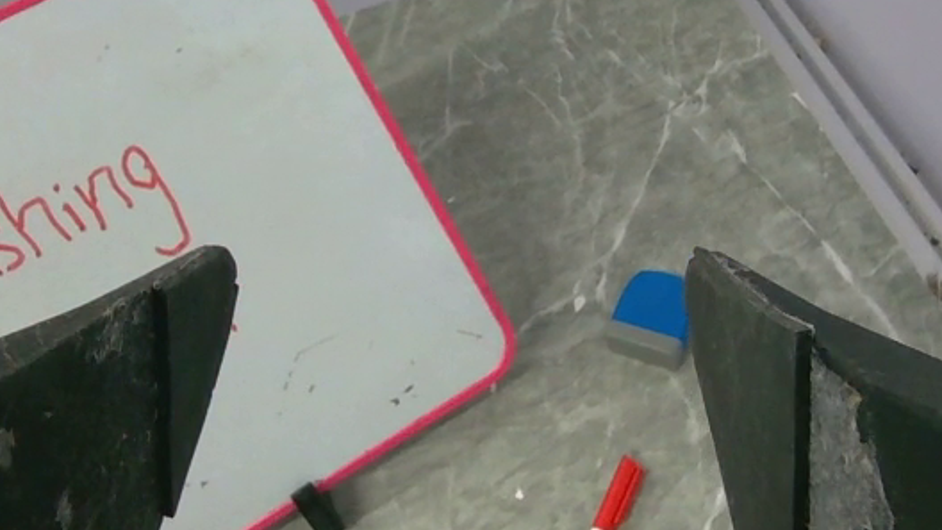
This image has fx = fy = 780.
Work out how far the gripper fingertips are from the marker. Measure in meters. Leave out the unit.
0.308

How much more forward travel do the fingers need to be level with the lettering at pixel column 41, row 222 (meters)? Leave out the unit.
0.144

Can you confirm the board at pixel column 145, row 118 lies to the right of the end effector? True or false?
False.

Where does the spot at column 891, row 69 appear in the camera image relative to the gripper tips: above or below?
Above.

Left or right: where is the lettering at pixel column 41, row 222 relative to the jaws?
left

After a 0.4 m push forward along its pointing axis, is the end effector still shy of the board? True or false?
False.

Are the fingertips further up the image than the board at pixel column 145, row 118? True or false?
False.

